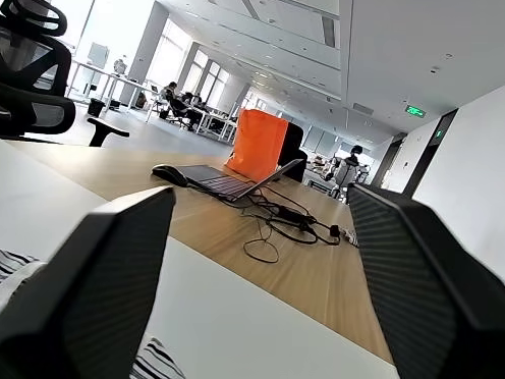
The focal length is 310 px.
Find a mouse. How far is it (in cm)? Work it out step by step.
Position in the image: (170, 174)
Endpoints: (154, 166), (187, 182)
Size in pixels = √((187 - 154)² + (182 - 166)²) = 37 px
True size ≈ 8.8 cm
Distance from the camera = focal length · true size / size in pixels = 310 · 8.8 / 37 = 73.7 cm
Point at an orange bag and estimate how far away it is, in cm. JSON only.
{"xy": [261, 129], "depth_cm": 120.2}
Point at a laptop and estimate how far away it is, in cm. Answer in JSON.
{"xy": [202, 175], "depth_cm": 88.8}
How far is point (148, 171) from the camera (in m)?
0.753
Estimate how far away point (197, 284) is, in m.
0.401
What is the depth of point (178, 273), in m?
0.409
